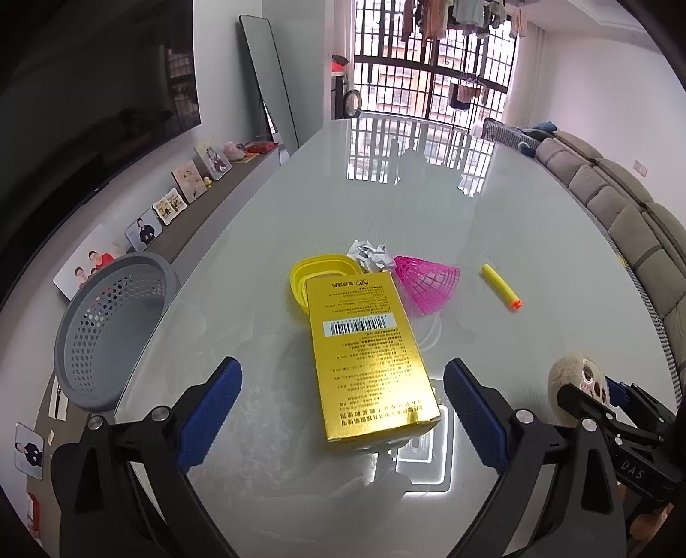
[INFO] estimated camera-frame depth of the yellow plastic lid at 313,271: 28.1 centimetres
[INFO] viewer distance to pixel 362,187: 43.9 centimetres
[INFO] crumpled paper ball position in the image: 371,256
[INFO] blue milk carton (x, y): No blue milk carton in this image
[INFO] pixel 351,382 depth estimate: 14.0 centimetres
